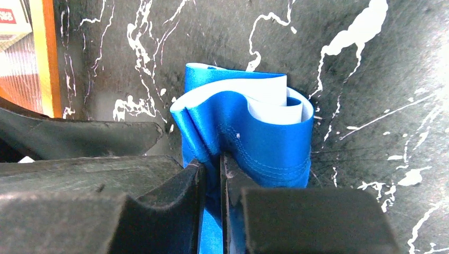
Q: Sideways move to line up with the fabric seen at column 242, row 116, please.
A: right 16mm
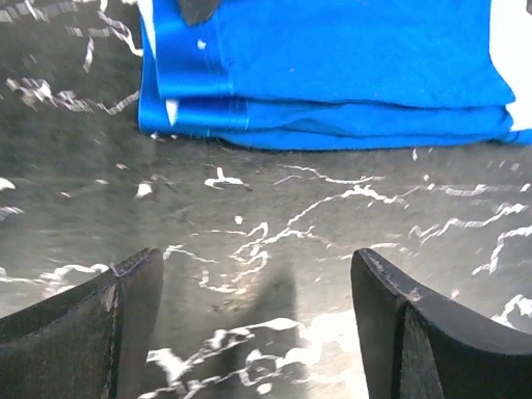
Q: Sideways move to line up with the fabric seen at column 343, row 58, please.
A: right 39mm
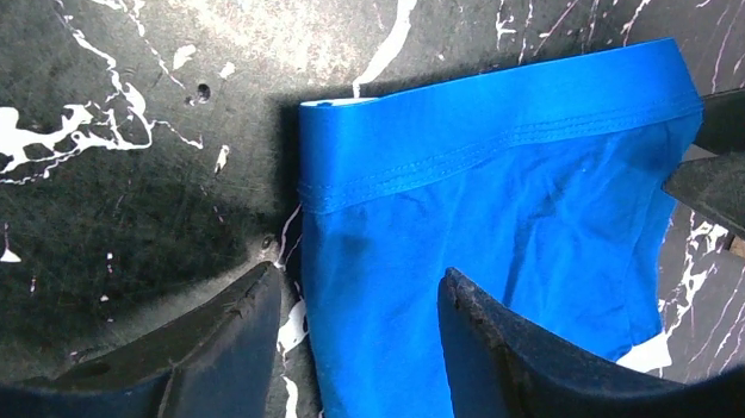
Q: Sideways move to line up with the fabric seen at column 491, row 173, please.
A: right 47mm
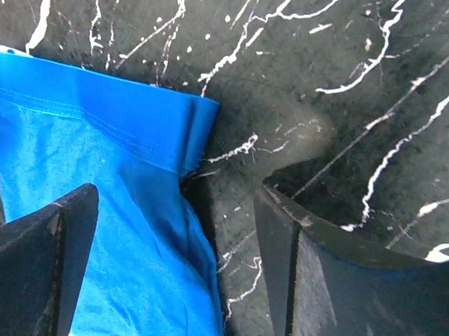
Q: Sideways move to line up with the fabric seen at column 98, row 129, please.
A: left 41mm
